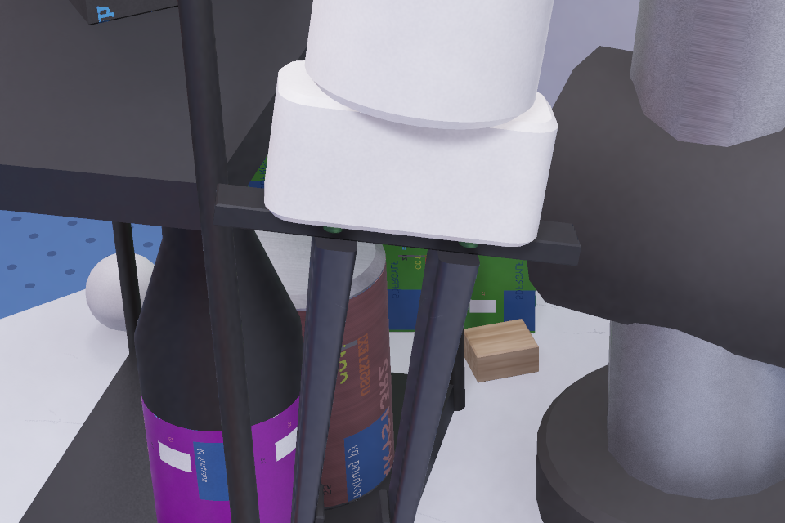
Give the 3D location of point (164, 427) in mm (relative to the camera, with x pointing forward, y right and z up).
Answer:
(663, -81, -59)

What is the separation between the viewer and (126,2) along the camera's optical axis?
1.982ft

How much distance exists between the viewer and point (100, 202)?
52.2 centimetres

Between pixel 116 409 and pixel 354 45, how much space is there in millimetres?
466

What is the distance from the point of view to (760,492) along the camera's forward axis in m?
0.77

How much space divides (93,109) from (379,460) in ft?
0.95

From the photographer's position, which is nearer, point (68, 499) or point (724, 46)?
point (724, 46)

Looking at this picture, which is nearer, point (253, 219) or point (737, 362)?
point (253, 219)

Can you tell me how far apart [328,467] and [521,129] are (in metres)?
0.36

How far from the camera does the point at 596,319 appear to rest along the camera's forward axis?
0.94m

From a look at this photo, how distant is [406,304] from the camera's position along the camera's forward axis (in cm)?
92.9

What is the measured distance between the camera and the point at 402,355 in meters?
0.92

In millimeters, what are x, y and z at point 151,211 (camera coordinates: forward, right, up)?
(520, -67, 14)

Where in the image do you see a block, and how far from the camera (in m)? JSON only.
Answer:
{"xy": [500, 350], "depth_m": 0.894}

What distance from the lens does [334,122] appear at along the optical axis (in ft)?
1.46

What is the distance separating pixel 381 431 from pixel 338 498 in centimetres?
3.4

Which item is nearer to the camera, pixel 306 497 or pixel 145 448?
pixel 306 497

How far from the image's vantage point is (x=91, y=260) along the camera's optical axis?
87.35 inches
